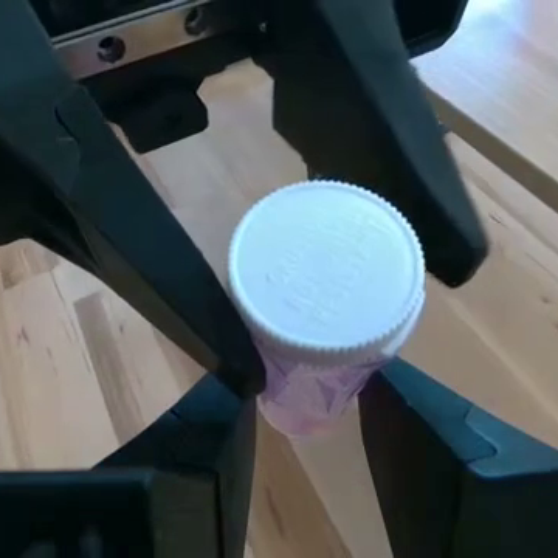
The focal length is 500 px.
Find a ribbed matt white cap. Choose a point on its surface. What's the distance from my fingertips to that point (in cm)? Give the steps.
Where the fingertips would meet: at (312, 365), depth ≈ 10.9 cm
Ribbed matt white cap: at (326, 265), depth ≈ 6.8 cm
Forward = object depth - fingertip depth = 6.8 - 10.9 = -4.1 cm
Right of the fingertips ≈ -0.2 cm
Down from the fingertips ≈ -2.0 cm
Total distance = sqrt(forward^2 + right^2 + down^2) = sqrt((-4.1)^2 + (-0.2)^2 + (-2.0)^2) = 4.6 cm
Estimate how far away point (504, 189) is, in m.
0.379
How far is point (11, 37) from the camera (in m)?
0.081
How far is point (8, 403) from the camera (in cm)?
31.3
